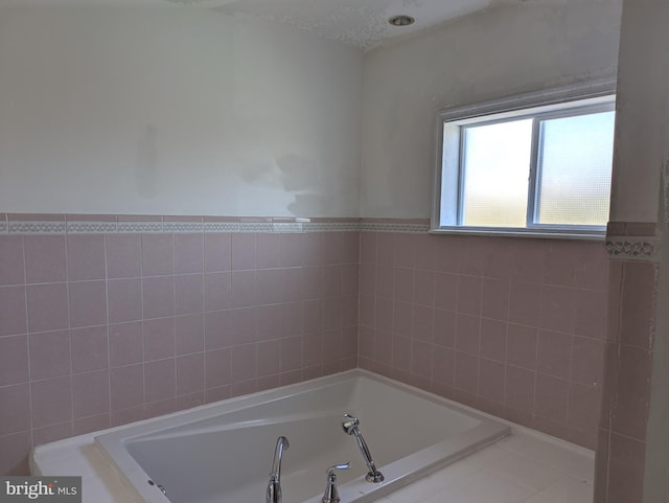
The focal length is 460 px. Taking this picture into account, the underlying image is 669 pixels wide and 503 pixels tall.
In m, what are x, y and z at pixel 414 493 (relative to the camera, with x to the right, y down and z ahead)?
(0.27, 0.81, 1.55)

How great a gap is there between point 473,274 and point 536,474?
85 centimetres

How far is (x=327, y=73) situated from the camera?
2.49 metres

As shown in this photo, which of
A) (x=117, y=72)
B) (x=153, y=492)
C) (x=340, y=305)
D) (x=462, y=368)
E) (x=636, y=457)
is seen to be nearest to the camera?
(x=636, y=457)

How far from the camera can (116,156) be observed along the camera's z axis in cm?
189

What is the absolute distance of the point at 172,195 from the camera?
2.03 metres

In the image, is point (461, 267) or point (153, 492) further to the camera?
point (461, 267)

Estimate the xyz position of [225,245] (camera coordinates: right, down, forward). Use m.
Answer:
(-0.52, -0.03, 2.19)

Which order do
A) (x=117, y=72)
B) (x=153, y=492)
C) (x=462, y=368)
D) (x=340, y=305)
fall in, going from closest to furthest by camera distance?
(x=153, y=492)
(x=117, y=72)
(x=462, y=368)
(x=340, y=305)

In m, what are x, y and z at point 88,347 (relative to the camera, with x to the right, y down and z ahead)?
(-1.00, 0.39, 1.87)

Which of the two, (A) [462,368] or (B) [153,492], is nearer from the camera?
(B) [153,492]

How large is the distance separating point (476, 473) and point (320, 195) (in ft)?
4.98

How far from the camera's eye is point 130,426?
1.97m

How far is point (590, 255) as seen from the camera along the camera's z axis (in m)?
1.75

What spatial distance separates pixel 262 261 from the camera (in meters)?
2.32

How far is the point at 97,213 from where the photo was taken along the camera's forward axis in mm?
1855

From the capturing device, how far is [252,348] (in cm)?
232

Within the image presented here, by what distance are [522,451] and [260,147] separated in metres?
1.77

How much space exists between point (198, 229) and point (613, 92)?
1.75 meters

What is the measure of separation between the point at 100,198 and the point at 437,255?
153 centimetres

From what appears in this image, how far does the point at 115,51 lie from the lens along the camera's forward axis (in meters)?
1.86

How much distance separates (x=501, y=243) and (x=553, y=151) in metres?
0.43
